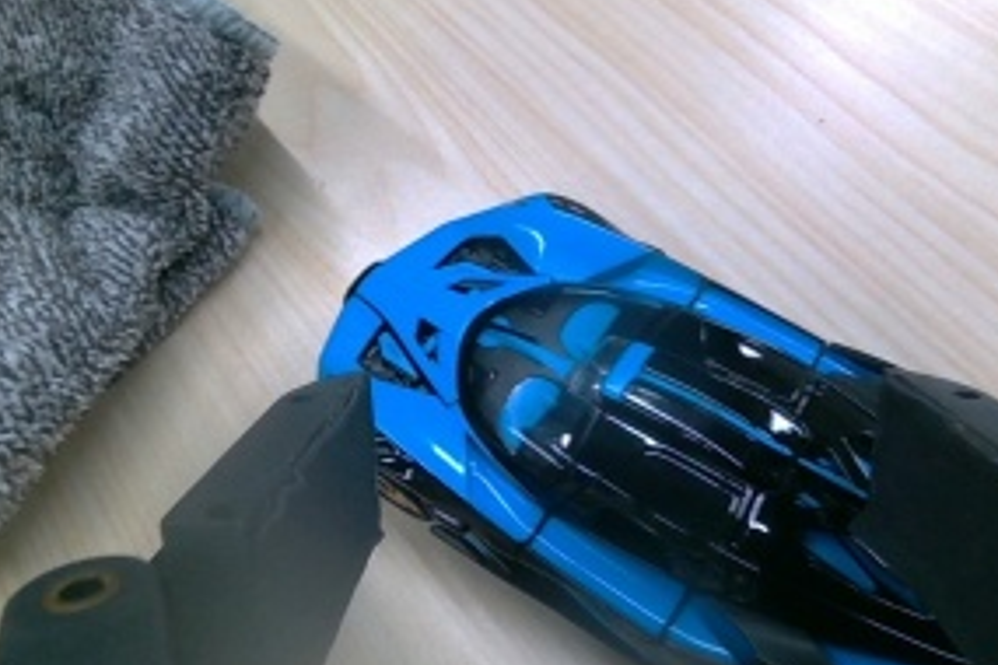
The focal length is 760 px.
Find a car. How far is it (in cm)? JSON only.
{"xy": [625, 442], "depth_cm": 12.2}
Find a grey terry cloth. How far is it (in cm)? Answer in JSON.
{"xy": [33, 225], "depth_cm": 15.0}
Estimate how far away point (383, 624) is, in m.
0.137
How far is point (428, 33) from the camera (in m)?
0.218
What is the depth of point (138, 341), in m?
0.154
